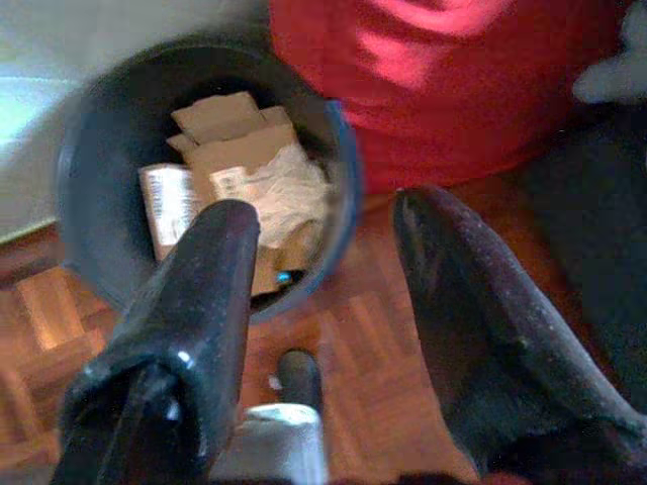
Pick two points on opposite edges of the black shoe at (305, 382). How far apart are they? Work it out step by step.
Physical size ≈ 6.1 cm
Endpoints: (279, 382), (320, 382)
Size in the image = 320 − 279 = 41 px
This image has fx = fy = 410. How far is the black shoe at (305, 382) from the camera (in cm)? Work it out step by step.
Distance = focal length × physical size ÷ size in the image = 410 × 6.1 ÷ 41 = 61.0 cm
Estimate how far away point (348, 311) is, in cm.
65.1
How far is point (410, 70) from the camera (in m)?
0.334
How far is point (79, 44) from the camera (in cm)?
35.2
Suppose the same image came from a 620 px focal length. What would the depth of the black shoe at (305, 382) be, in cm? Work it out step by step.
Distance = focal length × physical size ÷ size in the image = 620 × 6.1 ÷ 41 = 92.2 cm
